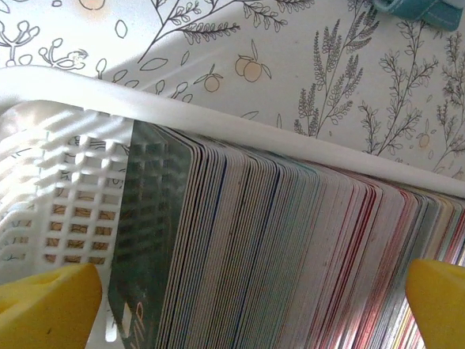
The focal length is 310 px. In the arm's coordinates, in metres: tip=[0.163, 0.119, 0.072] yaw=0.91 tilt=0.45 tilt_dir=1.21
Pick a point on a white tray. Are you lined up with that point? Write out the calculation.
White tray: at (58, 176)
Spot straight below the gripper: (245, 265)
Gap right in the image ≈ -0.055 m
Gap up in the image ≈ 0.020 m
Image right, in the arm's axes = (cos(yaw), sin(yaw)) = (cos(0.91), sin(0.91)) = (0.614, 0.790)
Image up, in the arm's axes = (-sin(yaw), cos(yaw)) = (-0.790, 0.614)
Move = gap right · image right + gap up · image up = -0.055 · (0.614, 0.790) + 0.020 · (-0.790, 0.614) = (-0.050, -0.031) m
Target = tip + move = (0.163, 0.119) + (-0.050, -0.031) = (0.113, 0.088) m
Distance to move = √((-0.050)² + (-0.031)²) = 0.059 m
Lined up (within 0.02 m)? 0.059 ≥ 0.02, so no
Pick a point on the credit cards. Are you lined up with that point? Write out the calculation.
Credit cards: at (310, 238)
Spot straight below the gripper: (245, 265)
Gap right in the image ≈ 0.026 m
Gap up in the image ≈ 0.002 m
Image right, in the arm's axes = (cos(yaw), sin(yaw)) = (cos(0.91), sin(0.91)) = (0.614, 0.790)
Image up, in the arm's axes = (-sin(yaw), cos(yaw)) = (-0.790, 0.614)
Move = gap right · image right + gap up · image up = 0.026 · (0.614, 0.790) + 0.002 · (-0.790, 0.614) = (0.014, 0.022) m
Target = tip + move = (0.163, 0.119) + (0.014, 0.022) = (0.177, 0.141) m
Distance to move = √(0.014² + 0.022²) = 0.026 m
Lined up (within 0.02 m)? 0.026 ≥ 0.02, so no
